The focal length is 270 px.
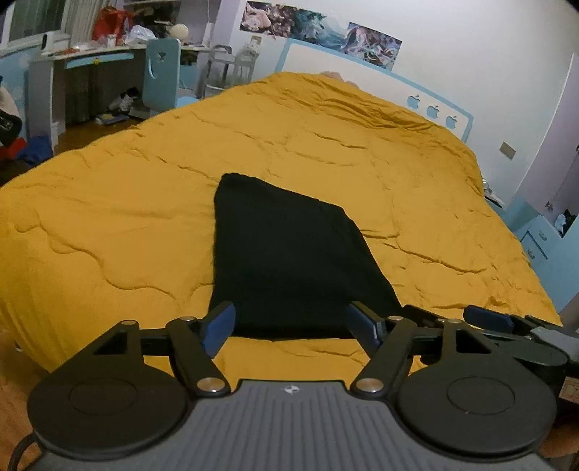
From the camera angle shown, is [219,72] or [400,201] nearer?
[400,201]

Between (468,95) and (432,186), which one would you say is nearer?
(432,186)

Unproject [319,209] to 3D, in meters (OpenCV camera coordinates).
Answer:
(0.052, -0.060, 0.528)

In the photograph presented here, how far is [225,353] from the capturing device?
0.806ft

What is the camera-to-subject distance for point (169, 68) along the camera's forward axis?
0.97 metres

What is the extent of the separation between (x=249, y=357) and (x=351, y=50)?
211.0 centimetres

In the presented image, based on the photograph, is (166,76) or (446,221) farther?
(166,76)

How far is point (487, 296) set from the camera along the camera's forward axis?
51.2 cm

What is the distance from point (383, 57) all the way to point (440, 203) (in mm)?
1417

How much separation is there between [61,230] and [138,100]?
2317 millimetres

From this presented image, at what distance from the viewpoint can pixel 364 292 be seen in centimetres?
37.0

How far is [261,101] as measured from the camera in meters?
1.21

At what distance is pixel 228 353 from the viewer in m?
0.25

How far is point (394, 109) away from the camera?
1.53 meters

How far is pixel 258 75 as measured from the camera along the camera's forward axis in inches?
72.91

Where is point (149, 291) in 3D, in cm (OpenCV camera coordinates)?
(-15.9, 5.7, 26.5)

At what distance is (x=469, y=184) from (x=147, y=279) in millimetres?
1672

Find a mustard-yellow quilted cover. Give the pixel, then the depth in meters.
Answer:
(127, 225), 0.334 meters
